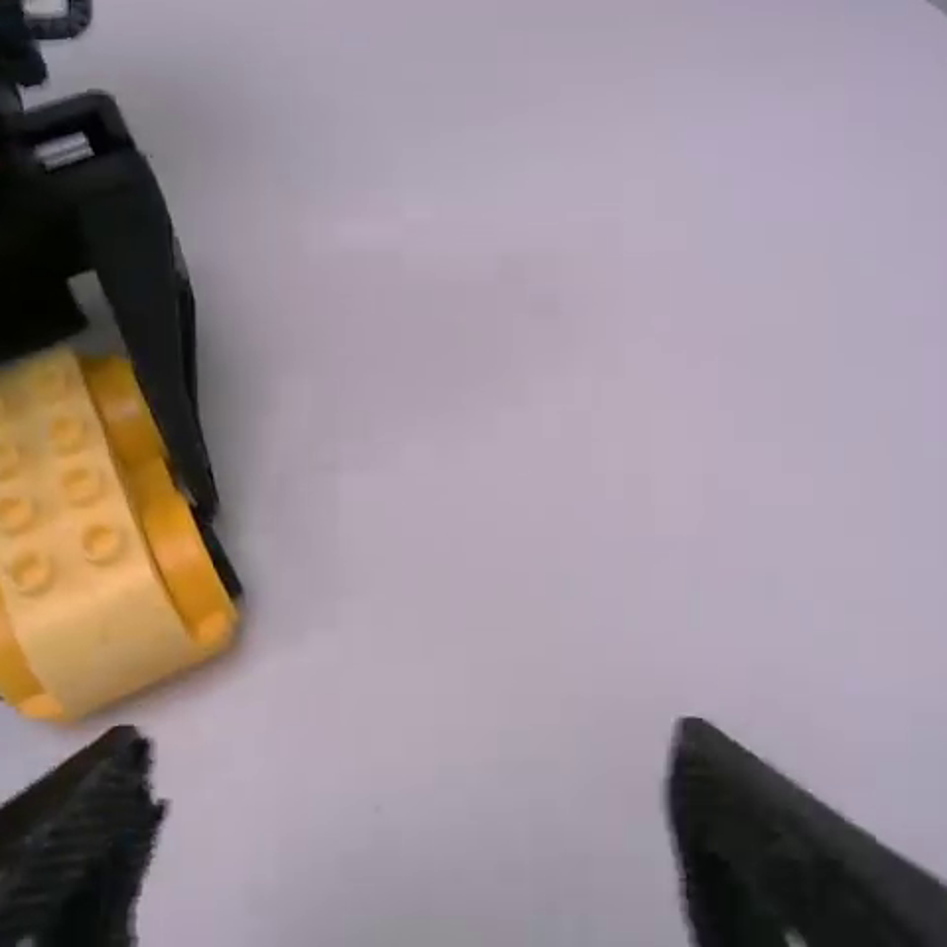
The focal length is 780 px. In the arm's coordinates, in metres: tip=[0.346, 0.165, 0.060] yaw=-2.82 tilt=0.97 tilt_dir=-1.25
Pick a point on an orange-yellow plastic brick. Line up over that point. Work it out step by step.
Orange-yellow plastic brick: at (97, 596)
Where the gripper would land: (408, 841)
Gap right in the image ≈ -0.071 m
Gap up in the image ≈ 0.047 m
Image right, in the arm's axes = (cos(yaw), sin(yaw)) = (cos(-2.82), sin(-2.82)) = (-0.949, -0.316)
Image up, in the arm's axes = (-sin(yaw), cos(yaw)) = (0.316, -0.949)
Move = gap right × image right + gap up × image up = -0.071 × (-0.949, -0.316) + 0.047 × (0.316, -0.949) = (0.082, -0.022) m
New position = tip + move = (0.346, 0.165) + (0.082, -0.022) = (0.428, 0.143) m
Distance to move = √(0.082² + (-0.022)²) = 0.085 m
Lined up to begin with (within 0.02 m)? 0.085 ≥ 0.02, so no
